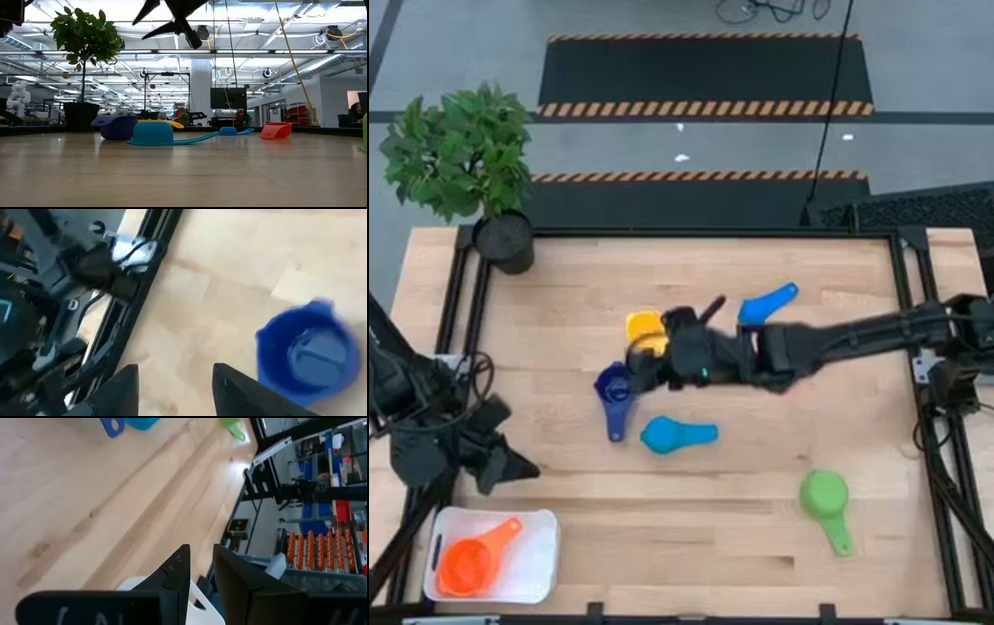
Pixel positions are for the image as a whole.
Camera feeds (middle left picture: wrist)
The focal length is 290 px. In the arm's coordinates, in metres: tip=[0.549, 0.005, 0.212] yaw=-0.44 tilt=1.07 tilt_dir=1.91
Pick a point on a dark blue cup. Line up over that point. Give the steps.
Dark blue cup: pixel (306, 352)
Where the gripper would land: (363, 400)
Error right in the image ≈ -0.034 m
Error up in the image ≈ 0.044 m
Image right, in the arm's axes = (cos(yaw), sin(yaw)) = (cos(-0.44), sin(-0.44)) = (0.905, -0.426)
Image up, in the arm's axes = (-sin(yaw), cos(yaw)) = (0.426, 0.905)
Move = error right × image right + error up × image up = -0.034 × (0.905, -0.426) + 0.044 × (0.426, 0.905) = (-0.012, 0.054) m
Target = tip + move = (0.549, 0.005) + (-0.012, 0.054) = (0.537, 0.059) m
Distance to move = √((-0.012)² + 0.054²) = 0.055 m
Lined up before moving (within 0.02 m)? 0.055 ≥ 0.02, so no
